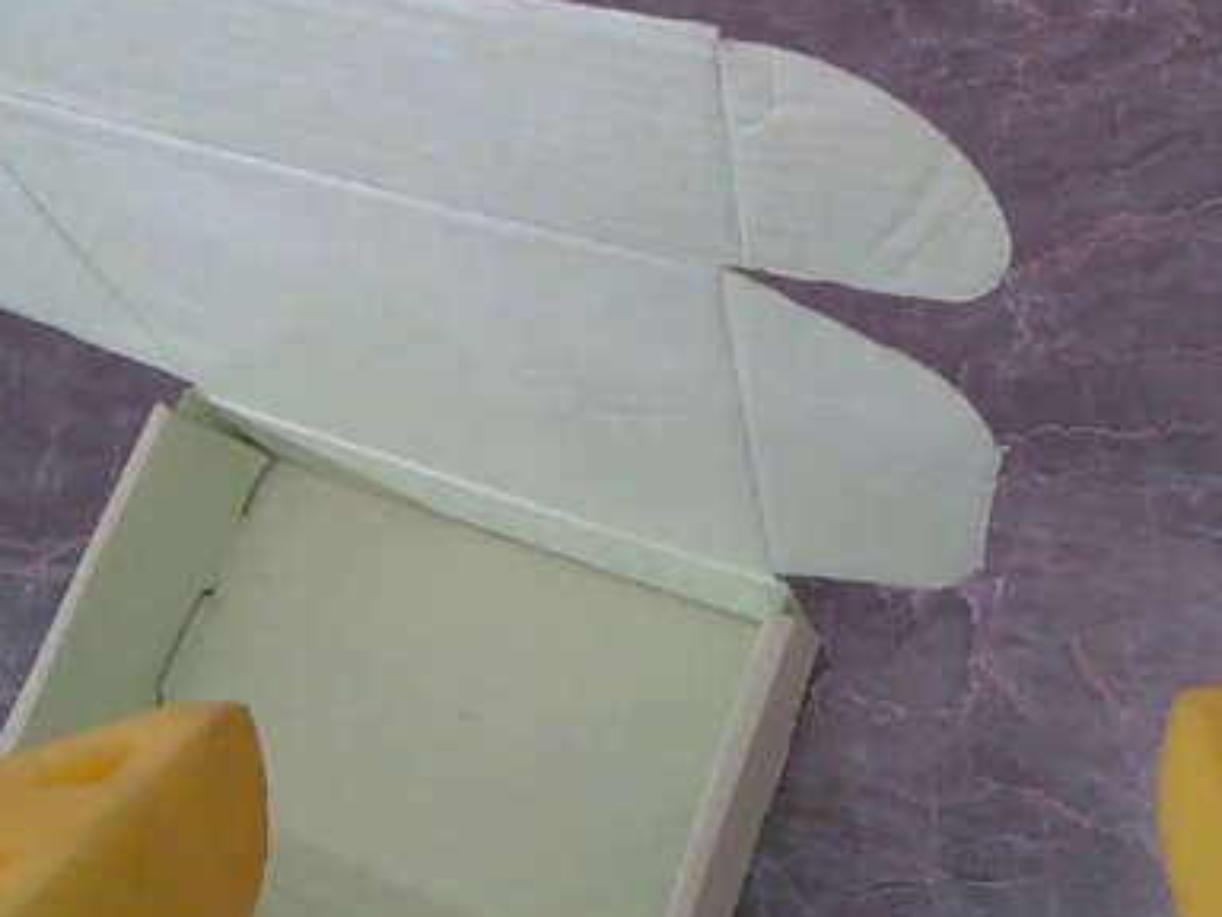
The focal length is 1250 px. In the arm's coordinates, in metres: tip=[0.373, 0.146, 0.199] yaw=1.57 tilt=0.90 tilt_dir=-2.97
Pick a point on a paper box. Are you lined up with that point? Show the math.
Paper box: at (491, 476)
Going straight down, the gripper lands at: (890, 809)
Gap right in the picture ≈ -0.075 m
Gap up in the picture ≈ 0.064 m
Picture right, in the arm's axes = (cos(yaw), sin(yaw)) = (cos(1.57), sin(1.57)) = (0.001, 1.000)
Picture up, in the arm's axes = (-sin(yaw), cos(yaw)) = (-1.000, 0.001)
Move = gap right × picture right + gap up × picture up = -0.075 × (0.001, 1.000) + 0.064 × (-1.000, 0.001) = (-0.064, -0.075) m
Target = tip + move = (0.373, 0.146) + (-0.064, -0.075) = (0.309, 0.071) m
Length of the move = √((-0.064)² + (-0.075)²) = 0.099 m
Lined up (within 0.02 m)? 0.099 ≥ 0.02, so no
